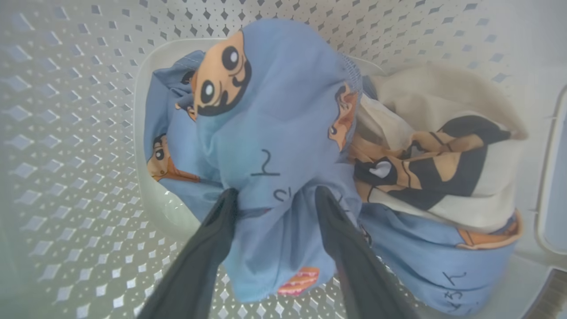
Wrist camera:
Depth estimate for point (44, 156), please. Use metres. -> 0.123 m
Point (177, 221) vs point (71, 192): is the first one farther from the camera? Reply YES or NO. -> YES
how far between point (89, 147) and point (177, 221)
Use metres. -> 0.114 m
